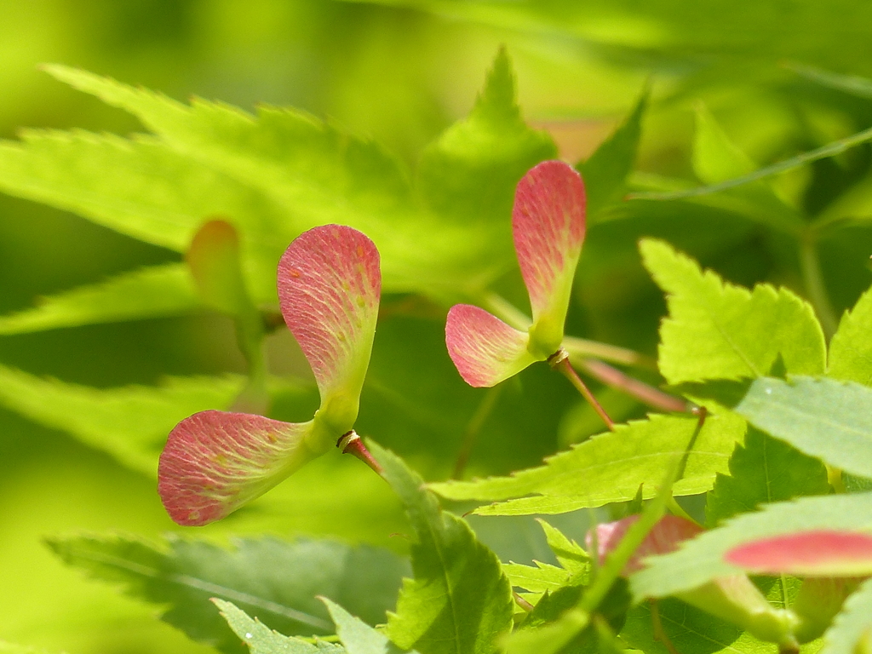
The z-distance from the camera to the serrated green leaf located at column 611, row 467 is 9.5 cm.
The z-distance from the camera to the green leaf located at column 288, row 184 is 13.7 cm.
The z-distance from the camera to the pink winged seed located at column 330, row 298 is 9.3 cm.
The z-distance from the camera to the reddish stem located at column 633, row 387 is 13.1 cm.
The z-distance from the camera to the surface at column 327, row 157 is 13.5 cm.
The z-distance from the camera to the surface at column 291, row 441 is 9.5 cm.
